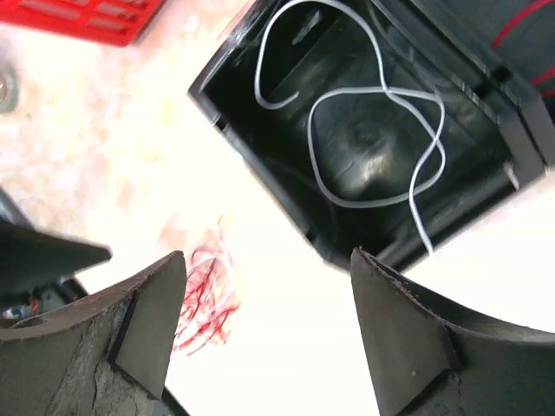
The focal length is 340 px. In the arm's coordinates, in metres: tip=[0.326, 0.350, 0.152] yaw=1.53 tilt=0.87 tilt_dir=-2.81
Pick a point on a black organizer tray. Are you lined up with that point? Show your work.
Black organizer tray: at (498, 138)
Where the gripper would land if lowered vertically: (306, 239)
Gap right in the picture ≈ 0.097 m
Gap up in the picture ≈ 0.056 m
Picture right, in the arm's axes = (cos(yaw), sin(yaw)) = (cos(1.53), sin(1.53)) = (0.041, 0.999)
Picture up, in the arm's axes = (-sin(yaw), cos(yaw)) = (-0.999, 0.041)
Move = gap right × picture right + gap up × picture up = 0.097 × (0.041, 0.999) + 0.056 × (-0.999, 0.041) = (-0.052, 0.099) m
Target = tip + move = (0.326, 0.350) + (-0.052, 0.099) = (0.274, 0.449) m
Distance to move = √((-0.052)² + 0.099²) = 0.112 m
Lined up (within 0.02 m)? 0.112 ≥ 0.02, so no
